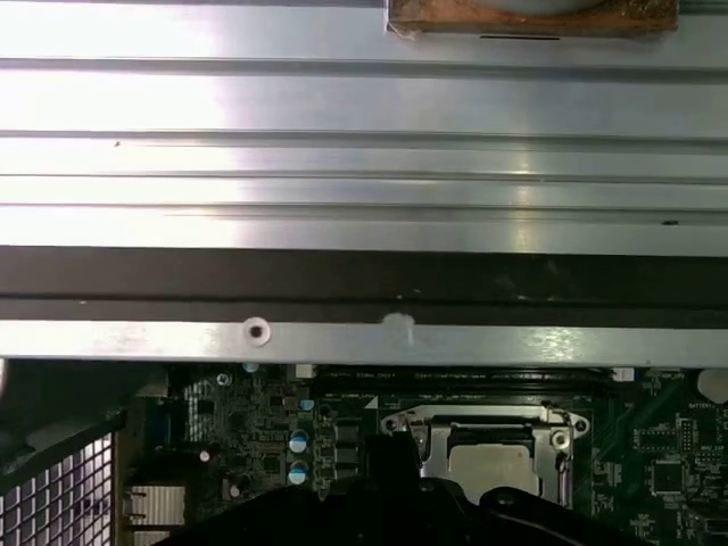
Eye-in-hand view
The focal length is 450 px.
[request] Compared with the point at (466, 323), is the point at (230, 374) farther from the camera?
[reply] yep
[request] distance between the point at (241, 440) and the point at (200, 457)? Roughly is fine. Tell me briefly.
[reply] 2 centimetres
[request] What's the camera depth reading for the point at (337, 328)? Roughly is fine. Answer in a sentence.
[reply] It's 7 centimetres away.
